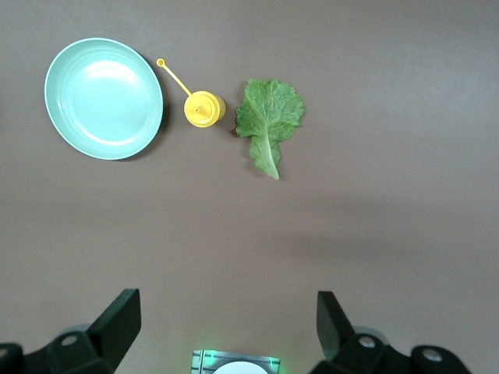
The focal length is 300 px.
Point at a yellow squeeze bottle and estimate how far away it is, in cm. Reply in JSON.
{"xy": [204, 108], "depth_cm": 39.0}
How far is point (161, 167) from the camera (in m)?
0.56
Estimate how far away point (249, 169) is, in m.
0.57
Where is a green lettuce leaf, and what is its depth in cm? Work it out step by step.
Position in the image: (268, 117)
Edge pixels: (251, 158), (281, 82)
Size in pixels = √((281 - 251)² + (158 - 82)²) = 82 px
True size ≈ 14.2 cm
Depth = focal length · true size / size in pixels = 300 · 14.2 / 82 = 52.0 cm
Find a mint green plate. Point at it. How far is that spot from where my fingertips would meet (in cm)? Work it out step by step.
Where the fingertips would meet: pixel (231, 298), depth ≈ 16.4 cm
Mint green plate: pixel (104, 99), depth ≈ 52.6 cm
Ahead = object depth - fingertip depth = 52.6 - 16.4 = 36.2 cm
Right of the fingertips ≈ -24.8 cm
Down from the fingertips ≈ -21.6 cm
Total distance = √(ahead² + right² + down²) = √(36.2² + (-24.8)² + (-21.6)²) = 48.9 cm
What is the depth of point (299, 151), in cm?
56.0
